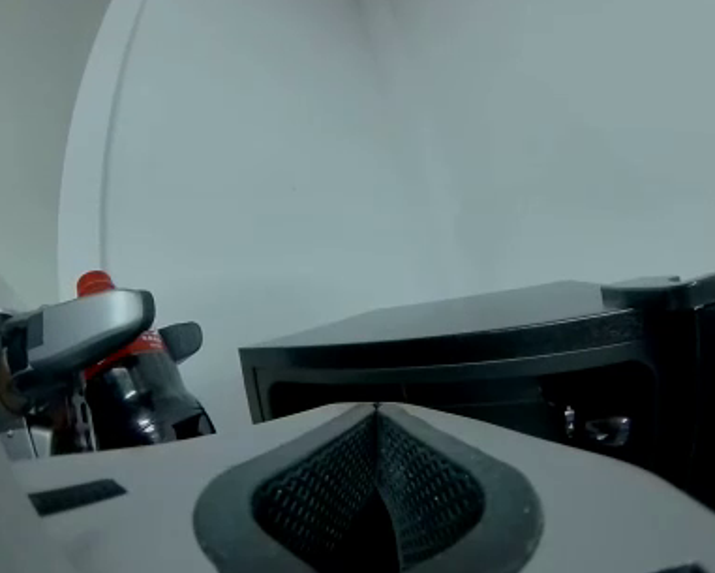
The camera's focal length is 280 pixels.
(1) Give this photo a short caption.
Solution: Robot gripper holding a dark bottle
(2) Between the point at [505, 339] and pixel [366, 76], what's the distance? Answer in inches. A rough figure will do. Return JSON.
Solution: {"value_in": 48}
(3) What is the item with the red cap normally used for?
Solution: Holding a drink
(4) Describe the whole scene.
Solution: A metallic gripper on the left holds a dark bottle with a red cap and red label. To the right is a black, box-like object with a flat top and a dark opening in front. Behind them is a plain pale wall, and a light-coloured piece of equipment with a black mesh-lined recess fills the foreground.
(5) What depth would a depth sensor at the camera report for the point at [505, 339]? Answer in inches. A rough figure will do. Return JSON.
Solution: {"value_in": 7}
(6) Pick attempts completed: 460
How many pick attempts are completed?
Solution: 460 pick attempts
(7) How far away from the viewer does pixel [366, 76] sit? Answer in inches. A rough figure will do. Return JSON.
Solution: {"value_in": 39}
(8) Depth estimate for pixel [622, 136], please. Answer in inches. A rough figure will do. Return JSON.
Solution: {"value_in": 19}
